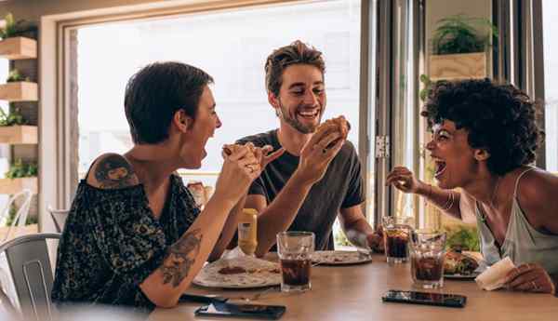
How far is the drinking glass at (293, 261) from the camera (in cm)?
129.9
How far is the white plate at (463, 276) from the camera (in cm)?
143.8
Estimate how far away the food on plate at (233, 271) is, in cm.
145.0
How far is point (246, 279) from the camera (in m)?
1.43
